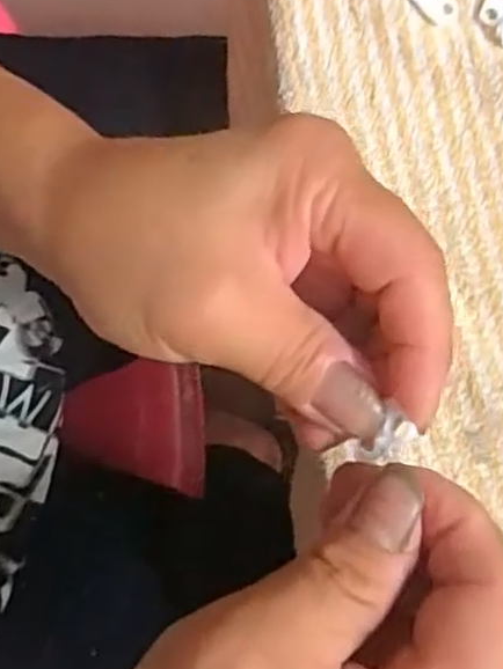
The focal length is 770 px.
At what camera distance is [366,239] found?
18.0cm

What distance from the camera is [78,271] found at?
186 millimetres

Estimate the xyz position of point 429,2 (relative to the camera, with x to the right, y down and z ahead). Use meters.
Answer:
(0.068, -0.129, 0.279)

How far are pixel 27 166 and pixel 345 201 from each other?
0.083 m

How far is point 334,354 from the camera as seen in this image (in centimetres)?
19.6

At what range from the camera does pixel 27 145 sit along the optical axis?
205 mm

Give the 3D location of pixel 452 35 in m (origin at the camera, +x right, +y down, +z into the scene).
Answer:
(0.077, -0.115, 0.278)

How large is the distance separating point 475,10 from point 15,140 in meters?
0.182

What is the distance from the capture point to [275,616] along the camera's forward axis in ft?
0.552

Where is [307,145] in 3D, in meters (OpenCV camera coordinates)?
(0.013, -0.046, 0.182)

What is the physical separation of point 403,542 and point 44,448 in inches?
7.31

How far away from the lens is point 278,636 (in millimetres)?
166

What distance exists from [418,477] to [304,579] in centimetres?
3.6

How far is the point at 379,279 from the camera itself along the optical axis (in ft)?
0.594

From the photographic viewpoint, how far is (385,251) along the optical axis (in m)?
0.179

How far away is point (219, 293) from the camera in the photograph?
176 mm

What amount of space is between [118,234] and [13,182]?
41 mm

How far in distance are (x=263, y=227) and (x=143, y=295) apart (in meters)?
0.032
